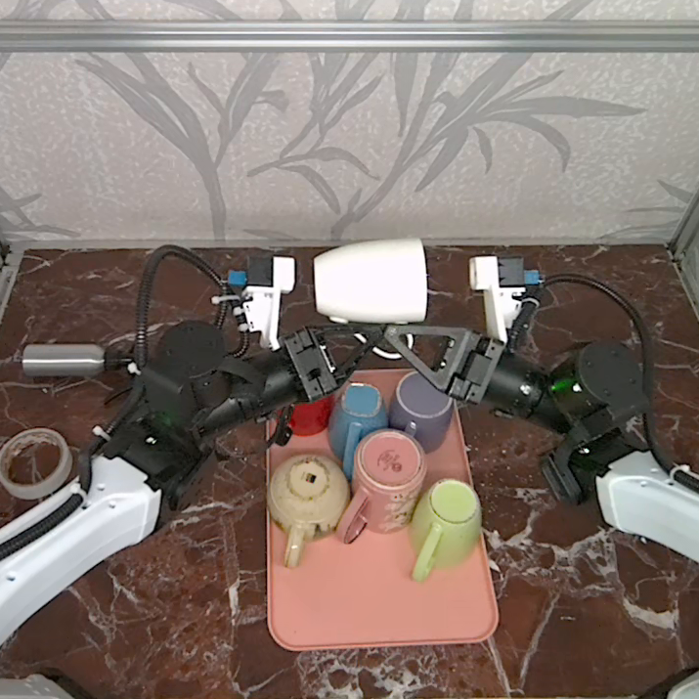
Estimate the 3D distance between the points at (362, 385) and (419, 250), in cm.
29.3
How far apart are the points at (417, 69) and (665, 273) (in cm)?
55.6
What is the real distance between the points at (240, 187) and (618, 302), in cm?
65.9
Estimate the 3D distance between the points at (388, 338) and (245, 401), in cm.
15.3
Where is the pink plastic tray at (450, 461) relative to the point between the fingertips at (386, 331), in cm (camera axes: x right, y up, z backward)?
11.7, -18.6, -27.6
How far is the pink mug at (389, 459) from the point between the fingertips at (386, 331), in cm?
21.8
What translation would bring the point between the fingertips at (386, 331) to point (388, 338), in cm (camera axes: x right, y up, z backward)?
0.1, -0.6, 0.9
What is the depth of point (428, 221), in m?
1.26
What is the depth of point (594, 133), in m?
1.12
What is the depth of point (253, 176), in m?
1.18
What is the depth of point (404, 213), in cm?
124.2
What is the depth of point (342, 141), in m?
1.13
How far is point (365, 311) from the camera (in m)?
0.69
